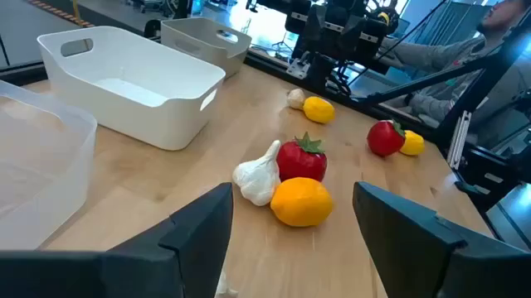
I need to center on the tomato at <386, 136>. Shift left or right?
Right
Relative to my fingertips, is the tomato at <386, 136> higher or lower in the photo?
Higher
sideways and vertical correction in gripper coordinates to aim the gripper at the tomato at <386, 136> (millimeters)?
Right by 210 mm, then down by 90 mm
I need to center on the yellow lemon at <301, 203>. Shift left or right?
Right
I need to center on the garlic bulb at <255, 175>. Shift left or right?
Left
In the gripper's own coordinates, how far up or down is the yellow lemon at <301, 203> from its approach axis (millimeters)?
Down by 93 mm
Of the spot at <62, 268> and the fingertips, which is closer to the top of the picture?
The fingertips
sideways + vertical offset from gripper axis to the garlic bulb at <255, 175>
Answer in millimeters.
Left by 25 mm, then down by 72 mm
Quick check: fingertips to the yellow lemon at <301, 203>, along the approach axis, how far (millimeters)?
152 mm
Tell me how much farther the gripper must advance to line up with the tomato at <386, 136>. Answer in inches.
15.1 in
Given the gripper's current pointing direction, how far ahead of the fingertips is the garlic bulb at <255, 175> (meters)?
0.178 m
